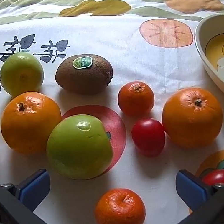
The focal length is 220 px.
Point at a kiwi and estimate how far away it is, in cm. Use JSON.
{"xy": [84, 74], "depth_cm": 22.2}
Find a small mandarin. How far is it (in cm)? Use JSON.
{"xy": [120, 209], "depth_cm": 15.0}
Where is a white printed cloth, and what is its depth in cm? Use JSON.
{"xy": [138, 51], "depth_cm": 28.3}
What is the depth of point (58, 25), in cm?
33.7
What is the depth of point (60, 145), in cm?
16.9
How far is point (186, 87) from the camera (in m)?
0.245
